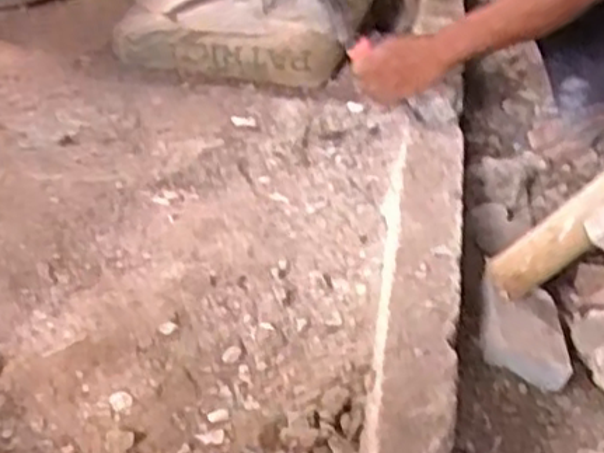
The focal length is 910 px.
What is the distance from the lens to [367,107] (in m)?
1.515

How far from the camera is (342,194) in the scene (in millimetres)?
1360

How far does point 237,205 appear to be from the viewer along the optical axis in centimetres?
133.6

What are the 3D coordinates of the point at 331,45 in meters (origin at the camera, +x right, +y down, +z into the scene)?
(0.053, -0.320, 1.642)

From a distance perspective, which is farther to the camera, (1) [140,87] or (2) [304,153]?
(1) [140,87]

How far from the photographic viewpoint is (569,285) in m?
1.324

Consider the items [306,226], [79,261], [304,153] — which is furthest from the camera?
[304,153]

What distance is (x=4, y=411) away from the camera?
0.950 metres

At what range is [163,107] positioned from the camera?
1.582 m

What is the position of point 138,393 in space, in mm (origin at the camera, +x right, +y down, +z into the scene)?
(-177, 181, 971)

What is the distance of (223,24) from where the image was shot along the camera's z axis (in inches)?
65.32

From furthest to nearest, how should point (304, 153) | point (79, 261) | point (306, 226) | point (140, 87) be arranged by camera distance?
point (140, 87) → point (304, 153) → point (306, 226) → point (79, 261)

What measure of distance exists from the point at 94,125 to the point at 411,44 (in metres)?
0.549

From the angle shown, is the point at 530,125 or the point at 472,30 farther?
the point at 530,125

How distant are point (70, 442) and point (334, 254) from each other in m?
0.477

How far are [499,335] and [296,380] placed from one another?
0.259m

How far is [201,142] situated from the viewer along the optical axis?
1.494 metres

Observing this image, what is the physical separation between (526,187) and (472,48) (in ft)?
0.810

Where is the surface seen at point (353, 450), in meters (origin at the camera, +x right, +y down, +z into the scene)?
(0.054, 0.235, 0.935)

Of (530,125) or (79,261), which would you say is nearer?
(79,261)

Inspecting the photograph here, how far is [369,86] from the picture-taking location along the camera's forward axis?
1.487 metres

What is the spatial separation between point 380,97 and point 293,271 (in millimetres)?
393

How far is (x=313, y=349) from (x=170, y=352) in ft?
0.551
